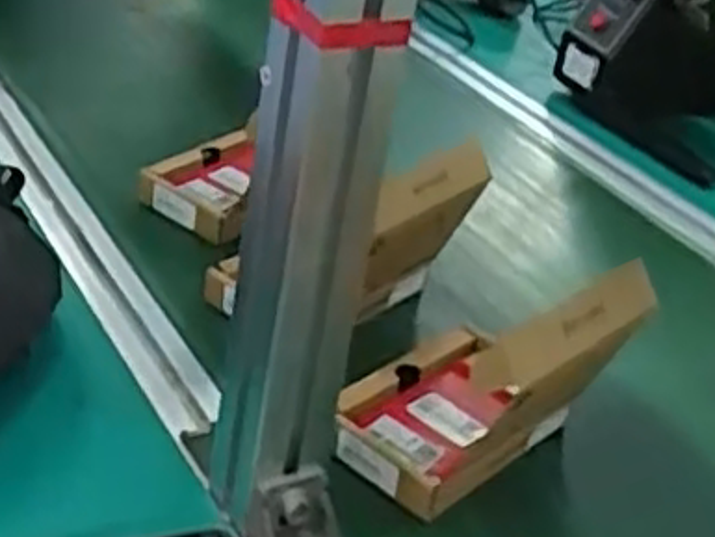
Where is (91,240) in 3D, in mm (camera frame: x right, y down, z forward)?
(-169, -17, 744)

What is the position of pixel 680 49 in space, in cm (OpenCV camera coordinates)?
(29.8, -20.5, 114.7)

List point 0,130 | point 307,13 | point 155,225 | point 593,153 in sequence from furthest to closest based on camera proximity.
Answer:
point 593,153
point 0,130
point 155,225
point 307,13

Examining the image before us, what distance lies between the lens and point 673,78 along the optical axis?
1.175 meters

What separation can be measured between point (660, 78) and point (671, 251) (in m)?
0.310

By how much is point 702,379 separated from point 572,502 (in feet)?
0.462

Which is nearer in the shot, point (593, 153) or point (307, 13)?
point (307, 13)

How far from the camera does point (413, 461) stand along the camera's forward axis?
2.055 ft

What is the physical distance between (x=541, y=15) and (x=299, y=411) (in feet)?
3.115

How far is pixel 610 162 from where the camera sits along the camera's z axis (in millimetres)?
1103

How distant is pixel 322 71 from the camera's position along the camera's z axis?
0.458 m

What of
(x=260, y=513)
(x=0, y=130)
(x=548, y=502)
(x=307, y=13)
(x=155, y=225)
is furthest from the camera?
(x=0, y=130)

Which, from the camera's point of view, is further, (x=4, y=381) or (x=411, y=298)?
(x=411, y=298)

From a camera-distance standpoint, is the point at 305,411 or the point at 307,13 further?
the point at 305,411

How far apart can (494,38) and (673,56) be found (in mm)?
281

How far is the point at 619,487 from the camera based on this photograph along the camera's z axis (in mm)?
746

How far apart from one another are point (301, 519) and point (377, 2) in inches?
9.74

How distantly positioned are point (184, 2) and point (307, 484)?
2.584 feet

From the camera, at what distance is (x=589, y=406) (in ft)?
2.424

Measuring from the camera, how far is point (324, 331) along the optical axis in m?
0.551

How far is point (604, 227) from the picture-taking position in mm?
1001

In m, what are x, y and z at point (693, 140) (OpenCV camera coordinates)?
(0.334, -0.130, 1.244)

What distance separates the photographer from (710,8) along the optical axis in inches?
43.89
